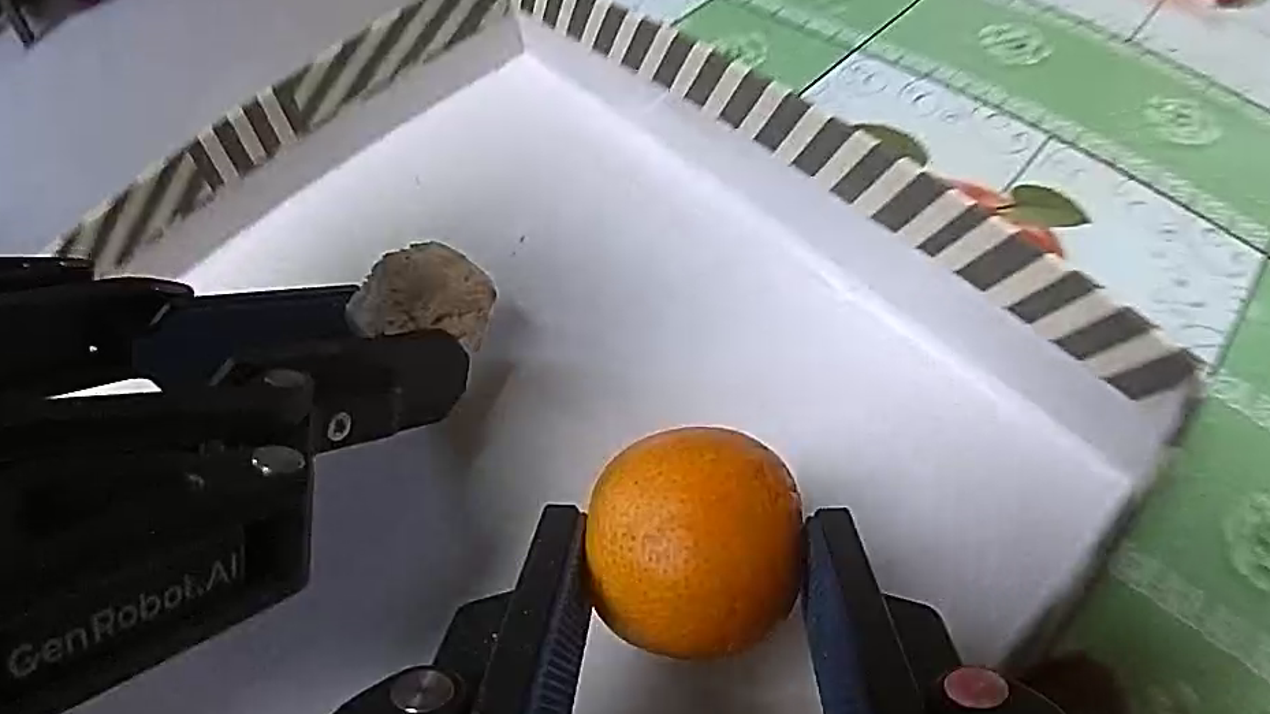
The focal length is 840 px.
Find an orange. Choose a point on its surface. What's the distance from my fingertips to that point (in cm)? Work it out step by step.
Where the fingertips would meet: at (697, 546), depth ≈ 12.9 cm
Orange: at (695, 531), depth ≈ 10.4 cm
Ahead = object depth − fingertip depth = 10.4 − 12.9 = -2.5 cm
Right of the fingertips ≈ 0.0 cm
Down from the fingertips ≈ -0.9 cm
Total distance = √(ahead² + right² + down²) = √((-2.5)² + 0.0² + (-0.9)²) = 2.7 cm
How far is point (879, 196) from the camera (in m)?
0.170
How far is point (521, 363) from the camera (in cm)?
18.8
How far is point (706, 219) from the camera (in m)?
0.207
